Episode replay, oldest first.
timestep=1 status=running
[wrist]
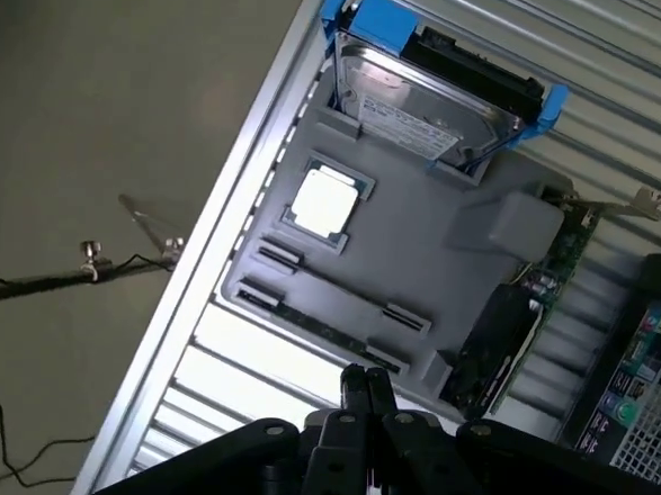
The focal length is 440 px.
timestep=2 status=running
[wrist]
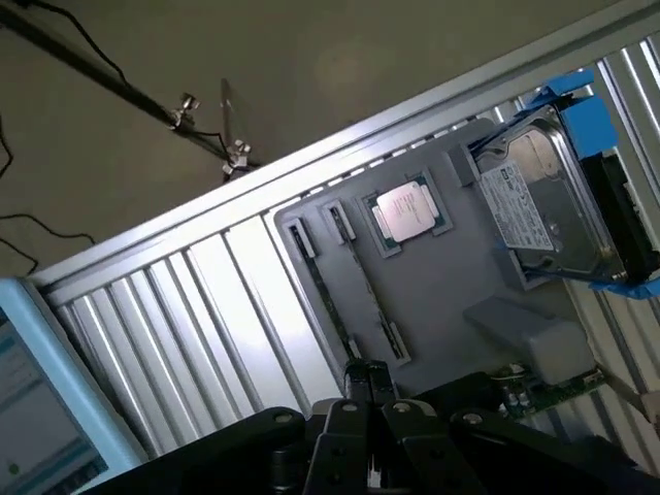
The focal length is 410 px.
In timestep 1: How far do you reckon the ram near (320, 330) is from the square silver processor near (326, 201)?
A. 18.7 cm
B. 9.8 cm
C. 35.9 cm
B. 9.8 cm

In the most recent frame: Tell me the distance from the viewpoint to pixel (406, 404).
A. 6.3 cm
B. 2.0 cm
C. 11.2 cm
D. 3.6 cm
C. 11.2 cm

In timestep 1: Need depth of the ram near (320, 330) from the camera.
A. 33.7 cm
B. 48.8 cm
A. 33.7 cm

